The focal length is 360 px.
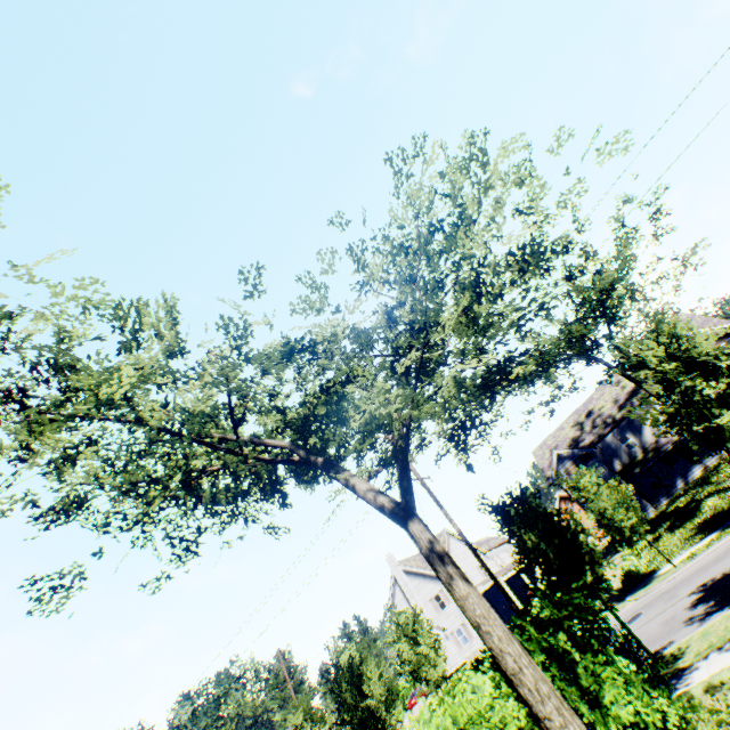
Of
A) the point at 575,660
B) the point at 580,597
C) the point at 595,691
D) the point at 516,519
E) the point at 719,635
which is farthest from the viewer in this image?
the point at 516,519

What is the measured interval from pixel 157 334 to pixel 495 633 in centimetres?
755

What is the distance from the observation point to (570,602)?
860 centimetres

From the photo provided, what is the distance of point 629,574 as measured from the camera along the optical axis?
2216 cm

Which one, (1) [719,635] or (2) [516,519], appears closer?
(1) [719,635]

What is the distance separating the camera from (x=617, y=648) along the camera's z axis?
8.72 m

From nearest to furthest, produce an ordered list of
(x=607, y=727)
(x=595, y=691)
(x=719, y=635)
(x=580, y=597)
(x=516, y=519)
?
(x=607, y=727) < (x=595, y=691) < (x=580, y=597) < (x=719, y=635) < (x=516, y=519)

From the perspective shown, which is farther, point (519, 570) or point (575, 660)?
point (519, 570)

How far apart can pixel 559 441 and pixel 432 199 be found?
126ft

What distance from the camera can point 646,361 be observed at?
452 inches

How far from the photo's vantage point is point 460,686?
21.8 feet

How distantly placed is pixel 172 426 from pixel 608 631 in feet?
38.5

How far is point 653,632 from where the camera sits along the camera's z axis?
13.6 metres

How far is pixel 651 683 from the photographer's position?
768cm

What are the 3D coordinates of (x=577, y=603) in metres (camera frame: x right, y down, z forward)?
(5.02, 5.64, 8.62)

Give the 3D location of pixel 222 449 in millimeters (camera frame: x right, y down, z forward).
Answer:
(-3158, 1890, 8117)

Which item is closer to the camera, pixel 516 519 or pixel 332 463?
pixel 332 463

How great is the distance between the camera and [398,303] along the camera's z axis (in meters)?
9.72

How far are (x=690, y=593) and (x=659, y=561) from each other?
9.13m

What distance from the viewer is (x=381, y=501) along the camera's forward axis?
7723 mm

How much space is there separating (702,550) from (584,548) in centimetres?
1108

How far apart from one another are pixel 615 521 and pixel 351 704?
52.5ft

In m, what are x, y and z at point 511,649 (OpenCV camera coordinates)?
(2.23, 4.33, 5.55)
